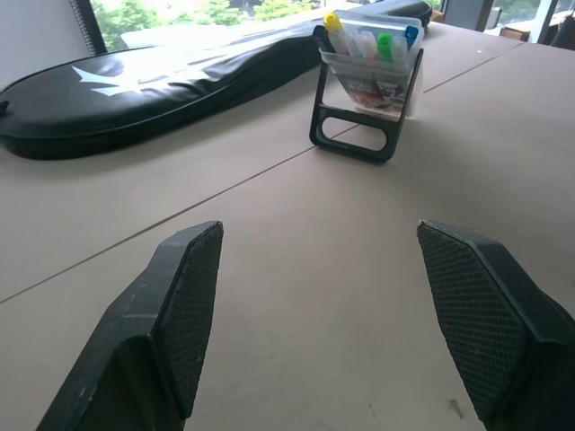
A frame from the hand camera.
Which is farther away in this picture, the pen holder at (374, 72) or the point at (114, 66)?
point at (114, 66)

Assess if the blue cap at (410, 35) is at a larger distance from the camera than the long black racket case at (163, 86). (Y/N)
N

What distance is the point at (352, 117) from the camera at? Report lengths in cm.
29.9

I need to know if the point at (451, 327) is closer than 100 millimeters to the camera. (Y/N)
Y

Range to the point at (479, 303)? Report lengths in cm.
7.2

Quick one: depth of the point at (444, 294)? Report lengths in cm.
8.8

